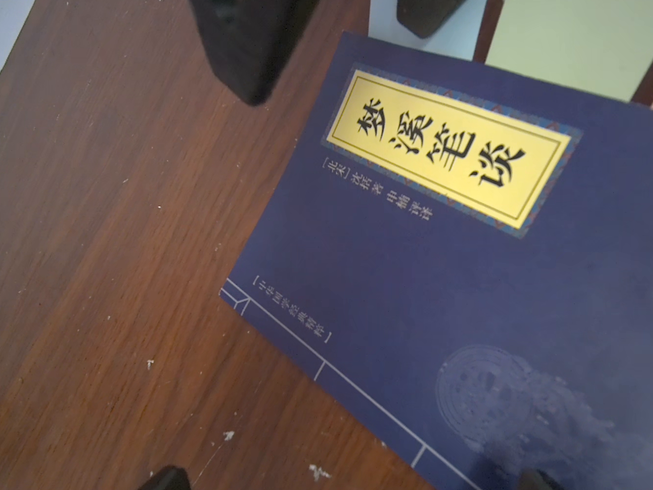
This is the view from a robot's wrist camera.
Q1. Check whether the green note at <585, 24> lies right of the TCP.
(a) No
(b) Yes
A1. b

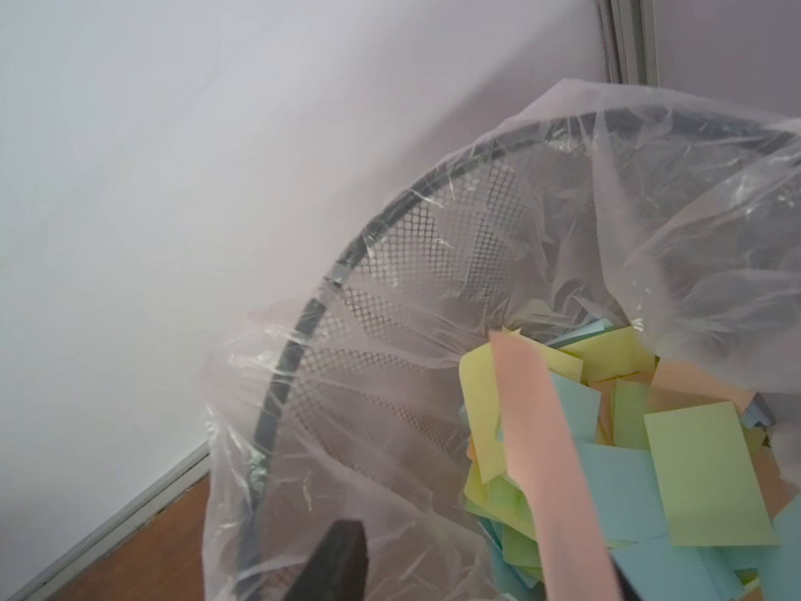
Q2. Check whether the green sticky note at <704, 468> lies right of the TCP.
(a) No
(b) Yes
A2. b

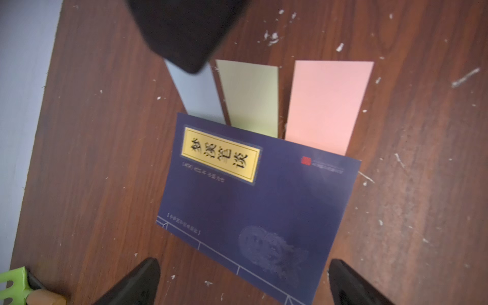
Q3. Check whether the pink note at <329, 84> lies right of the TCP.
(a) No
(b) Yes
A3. b

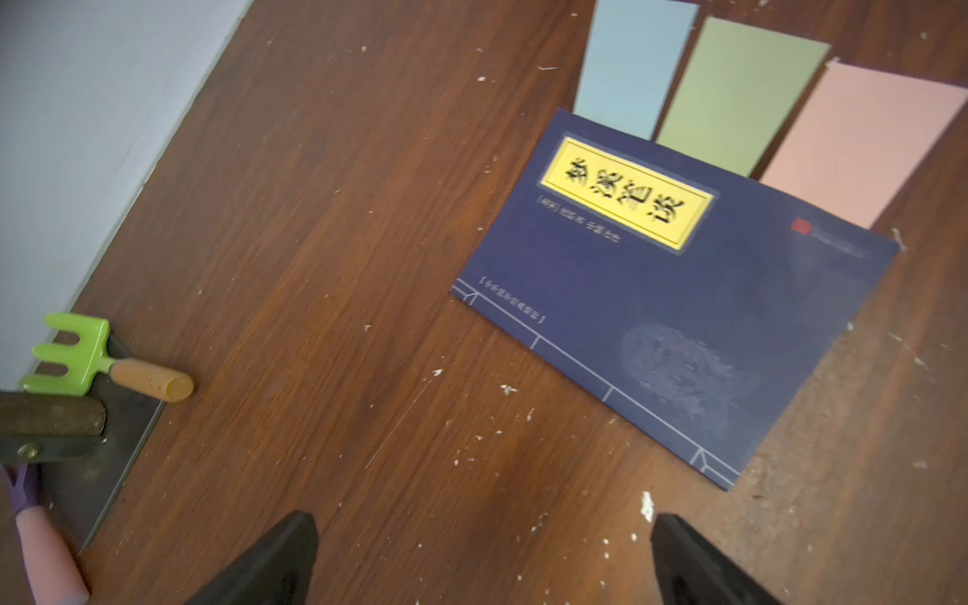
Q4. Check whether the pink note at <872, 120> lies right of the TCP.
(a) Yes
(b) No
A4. a

